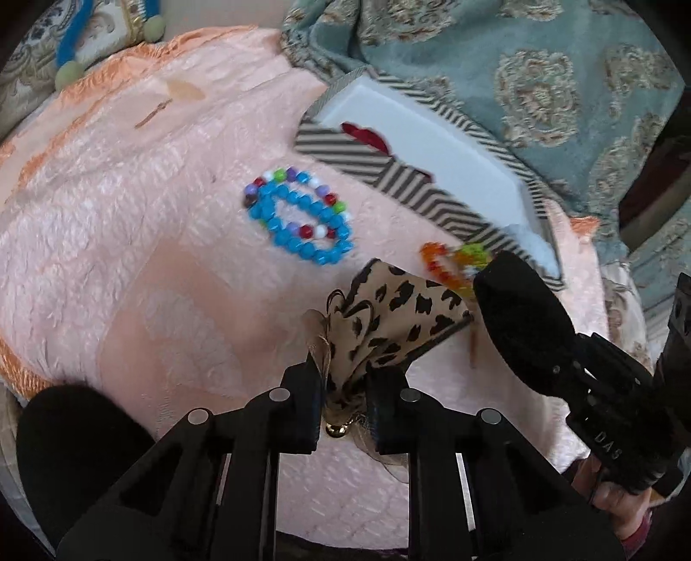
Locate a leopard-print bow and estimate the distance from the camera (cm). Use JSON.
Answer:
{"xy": [395, 322], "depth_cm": 9.6}

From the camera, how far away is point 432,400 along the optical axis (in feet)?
0.251

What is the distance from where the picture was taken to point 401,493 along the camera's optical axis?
0.124 metres

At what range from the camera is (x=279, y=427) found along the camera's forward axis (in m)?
0.069

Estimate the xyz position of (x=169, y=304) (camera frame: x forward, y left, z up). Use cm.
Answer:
(12.1, 9.2, -1.2)

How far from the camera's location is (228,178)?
0.550 feet

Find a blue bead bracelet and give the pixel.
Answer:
[300, 220]

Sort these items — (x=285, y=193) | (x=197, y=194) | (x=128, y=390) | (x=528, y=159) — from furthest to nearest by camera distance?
(x=528, y=159)
(x=285, y=193)
(x=197, y=194)
(x=128, y=390)

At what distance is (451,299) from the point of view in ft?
0.312

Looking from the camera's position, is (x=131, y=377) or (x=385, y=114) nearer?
(x=131, y=377)

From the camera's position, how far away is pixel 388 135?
27.1 centimetres

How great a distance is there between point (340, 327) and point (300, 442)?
0.045 meters

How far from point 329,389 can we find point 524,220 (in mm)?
379

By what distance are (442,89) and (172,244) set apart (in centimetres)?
46.4

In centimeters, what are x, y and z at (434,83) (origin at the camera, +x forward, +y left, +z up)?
(34.3, -15.9, 34.2)

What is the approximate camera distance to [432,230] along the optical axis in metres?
0.227

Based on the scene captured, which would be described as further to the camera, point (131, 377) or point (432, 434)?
point (131, 377)

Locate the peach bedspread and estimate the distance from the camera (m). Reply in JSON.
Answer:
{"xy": [130, 242], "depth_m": 0.119}

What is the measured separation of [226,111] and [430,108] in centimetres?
29.3

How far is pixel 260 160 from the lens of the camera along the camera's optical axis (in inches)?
7.40
